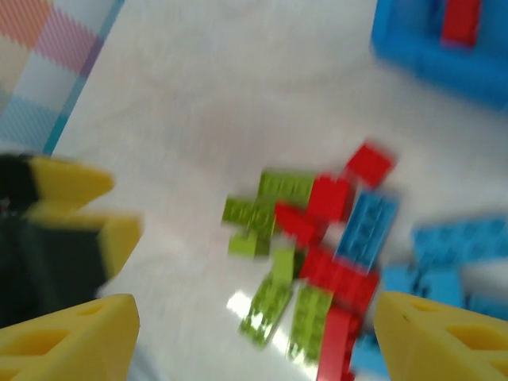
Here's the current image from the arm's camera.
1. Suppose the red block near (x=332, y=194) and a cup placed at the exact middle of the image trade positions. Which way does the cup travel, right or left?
Right.
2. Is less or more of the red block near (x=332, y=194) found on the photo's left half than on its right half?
Less.
